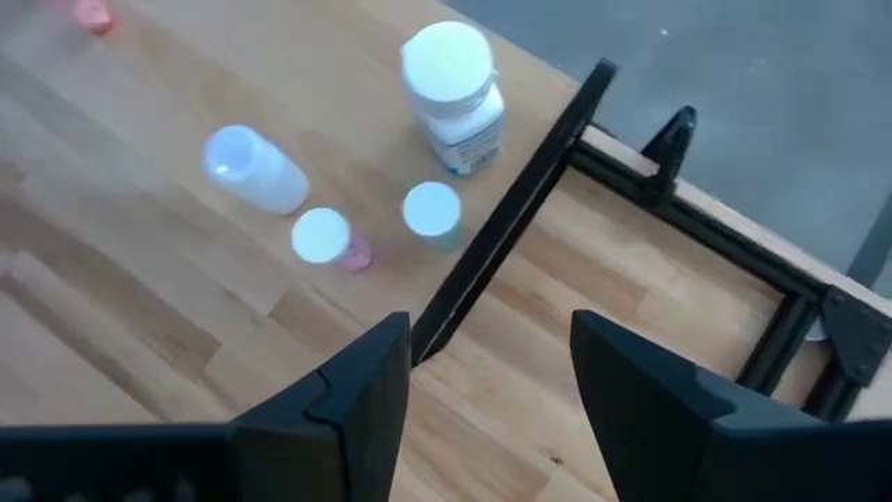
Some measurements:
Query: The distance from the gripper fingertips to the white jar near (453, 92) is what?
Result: 4.8in
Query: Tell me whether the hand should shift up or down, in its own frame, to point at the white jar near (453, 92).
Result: up
